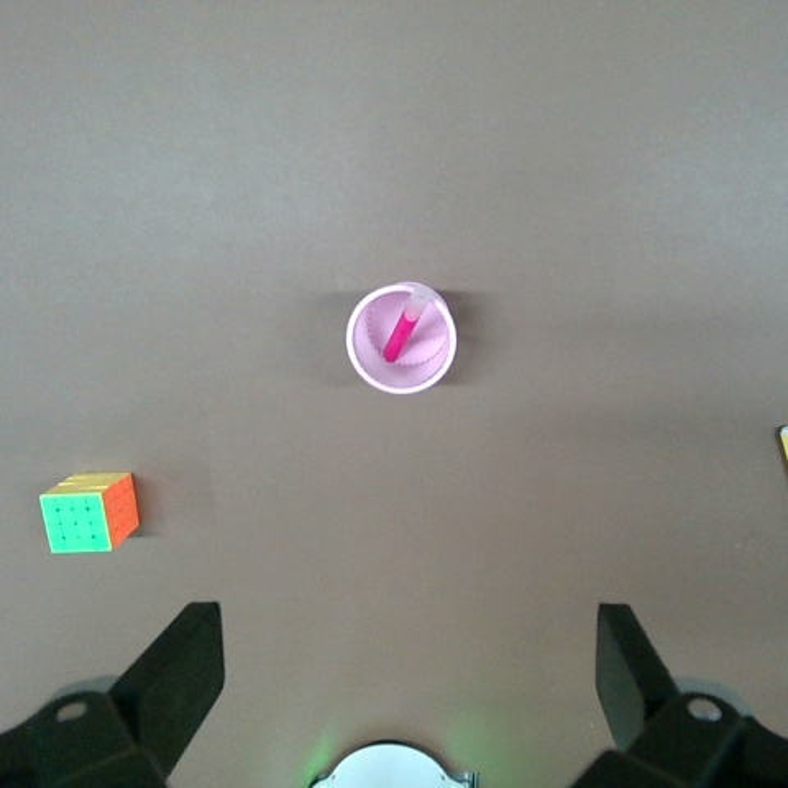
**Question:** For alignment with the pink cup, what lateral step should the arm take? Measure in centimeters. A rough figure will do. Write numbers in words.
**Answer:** Left: seven centimetres

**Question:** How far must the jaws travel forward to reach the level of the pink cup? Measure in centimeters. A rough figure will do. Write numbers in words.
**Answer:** Forty-two centimetres

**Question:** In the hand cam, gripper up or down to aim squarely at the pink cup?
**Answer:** Up

